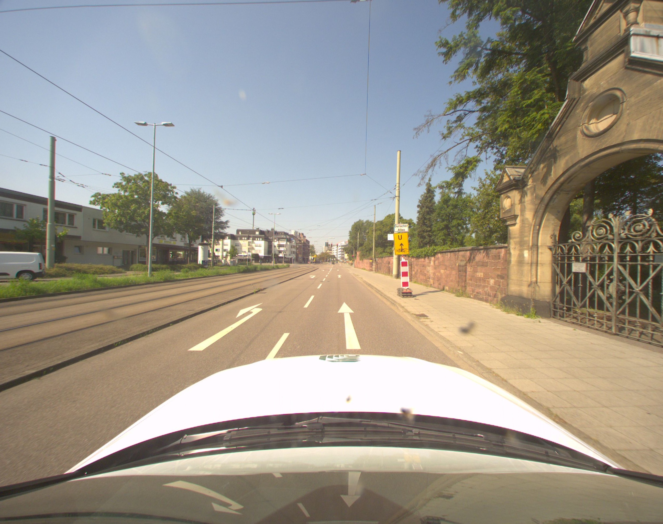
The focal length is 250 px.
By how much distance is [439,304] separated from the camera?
805 centimetres

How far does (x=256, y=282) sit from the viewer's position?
18.7 m

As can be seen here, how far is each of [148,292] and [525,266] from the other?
48.1 ft

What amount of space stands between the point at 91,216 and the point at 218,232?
37.6 m

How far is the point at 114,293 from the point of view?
10659 millimetres

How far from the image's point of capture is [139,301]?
8878 mm

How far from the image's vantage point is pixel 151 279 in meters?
15.1

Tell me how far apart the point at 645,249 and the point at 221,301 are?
1102cm

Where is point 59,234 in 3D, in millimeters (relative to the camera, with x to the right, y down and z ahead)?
(-24506, -2247, 21945)

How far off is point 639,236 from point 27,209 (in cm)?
3855

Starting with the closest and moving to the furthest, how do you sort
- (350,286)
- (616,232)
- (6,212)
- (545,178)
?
(616,232), (545,178), (350,286), (6,212)

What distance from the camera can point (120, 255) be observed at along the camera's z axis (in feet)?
114

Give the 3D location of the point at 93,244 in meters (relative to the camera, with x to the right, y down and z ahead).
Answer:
(-30.09, -1.91, 30.77)

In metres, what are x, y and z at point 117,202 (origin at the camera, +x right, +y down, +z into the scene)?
(-20.75, -5.45, 23.50)

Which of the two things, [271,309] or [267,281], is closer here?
[271,309]

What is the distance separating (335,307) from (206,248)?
38795mm

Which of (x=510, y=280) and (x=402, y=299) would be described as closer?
(x=510, y=280)

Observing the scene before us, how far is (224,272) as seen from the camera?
2447cm

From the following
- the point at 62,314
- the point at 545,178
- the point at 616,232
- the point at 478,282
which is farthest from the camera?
the point at 478,282

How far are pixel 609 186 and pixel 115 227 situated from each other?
137 feet

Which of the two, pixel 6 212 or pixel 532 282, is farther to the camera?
pixel 6 212

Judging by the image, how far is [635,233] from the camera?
454cm

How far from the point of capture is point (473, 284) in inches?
367
